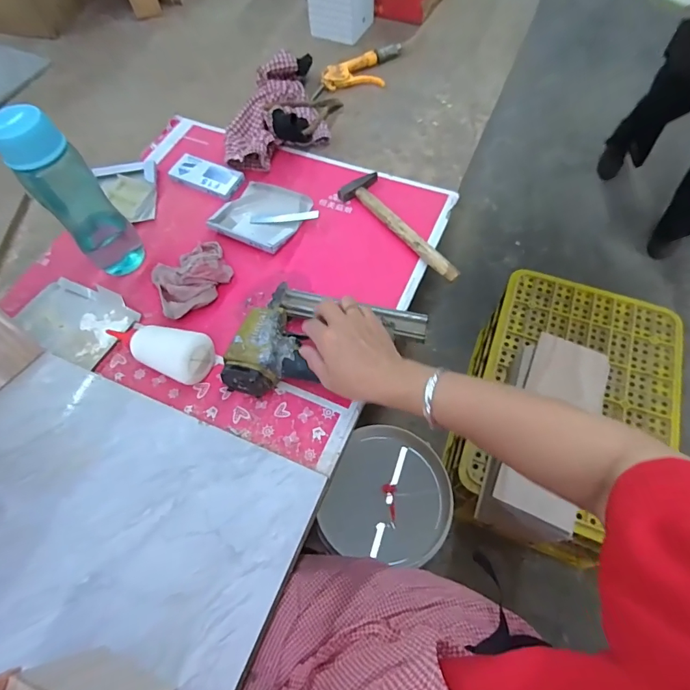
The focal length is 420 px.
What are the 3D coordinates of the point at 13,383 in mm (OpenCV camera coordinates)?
(-434, 51, 550)

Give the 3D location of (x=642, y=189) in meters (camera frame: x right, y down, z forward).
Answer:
(1.101, -0.574, 1.548)

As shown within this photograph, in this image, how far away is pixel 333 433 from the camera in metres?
0.509

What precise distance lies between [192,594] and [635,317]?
1098mm

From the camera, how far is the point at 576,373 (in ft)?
2.543

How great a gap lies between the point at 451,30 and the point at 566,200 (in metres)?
0.890

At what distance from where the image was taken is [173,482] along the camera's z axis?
482 millimetres

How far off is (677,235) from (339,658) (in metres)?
1.619

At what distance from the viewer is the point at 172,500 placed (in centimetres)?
47.5

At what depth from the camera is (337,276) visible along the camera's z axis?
0.628 metres

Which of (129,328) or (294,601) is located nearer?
(294,601)

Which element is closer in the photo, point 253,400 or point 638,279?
point 253,400

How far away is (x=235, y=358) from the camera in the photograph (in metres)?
0.490

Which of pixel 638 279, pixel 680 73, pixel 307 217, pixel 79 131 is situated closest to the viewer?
pixel 307 217

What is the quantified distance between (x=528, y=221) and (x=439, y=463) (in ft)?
3.953

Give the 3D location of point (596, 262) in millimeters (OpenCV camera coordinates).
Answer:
(900, -295, 1500)

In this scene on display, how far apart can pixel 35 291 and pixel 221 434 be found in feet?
1.369

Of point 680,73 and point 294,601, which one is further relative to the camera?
point 680,73

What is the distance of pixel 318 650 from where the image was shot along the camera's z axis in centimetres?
45.0

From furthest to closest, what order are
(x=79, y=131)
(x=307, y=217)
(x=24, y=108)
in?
1. (x=79, y=131)
2. (x=307, y=217)
3. (x=24, y=108)

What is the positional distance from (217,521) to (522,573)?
2.779 ft

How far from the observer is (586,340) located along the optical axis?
0.994 m

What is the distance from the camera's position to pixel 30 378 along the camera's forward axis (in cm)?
55.4
